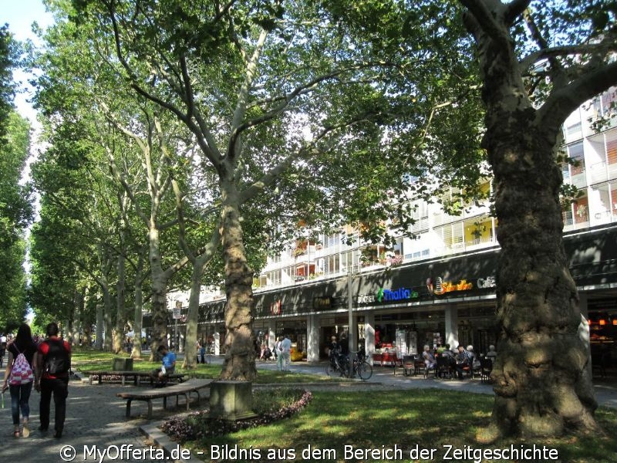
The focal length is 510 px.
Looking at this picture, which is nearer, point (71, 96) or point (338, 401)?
point (338, 401)

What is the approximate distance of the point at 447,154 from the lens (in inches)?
531

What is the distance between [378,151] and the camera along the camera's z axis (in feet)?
46.4

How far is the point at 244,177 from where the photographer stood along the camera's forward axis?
22.8 m

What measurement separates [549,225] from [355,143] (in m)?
12.3

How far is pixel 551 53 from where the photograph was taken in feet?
24.9

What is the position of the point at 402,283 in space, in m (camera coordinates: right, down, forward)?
(4.57, 2.54, 24.81)

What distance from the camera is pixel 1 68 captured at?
14.8 m

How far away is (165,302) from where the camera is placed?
988 inches

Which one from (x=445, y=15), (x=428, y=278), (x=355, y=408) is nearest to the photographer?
(x=355, y=408)

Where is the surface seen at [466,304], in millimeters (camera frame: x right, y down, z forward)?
(7267, 3358, 23453)

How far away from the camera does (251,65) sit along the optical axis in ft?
51.3

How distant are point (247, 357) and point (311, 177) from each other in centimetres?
931

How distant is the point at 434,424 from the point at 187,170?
62.5 feet

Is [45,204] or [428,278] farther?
[45,204]

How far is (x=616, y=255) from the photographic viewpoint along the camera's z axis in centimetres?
1568

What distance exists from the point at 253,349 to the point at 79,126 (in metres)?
16.2

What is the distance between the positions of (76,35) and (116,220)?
20669 millimetres

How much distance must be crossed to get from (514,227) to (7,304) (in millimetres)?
54753

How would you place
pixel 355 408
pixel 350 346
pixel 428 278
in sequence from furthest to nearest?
pixel 428 278 > pixel 350 346 > pixel 355 408

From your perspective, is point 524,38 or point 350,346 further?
point 350,346

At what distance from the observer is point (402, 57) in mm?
14164

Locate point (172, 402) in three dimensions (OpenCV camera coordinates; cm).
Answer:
(-324, 407, 1212)
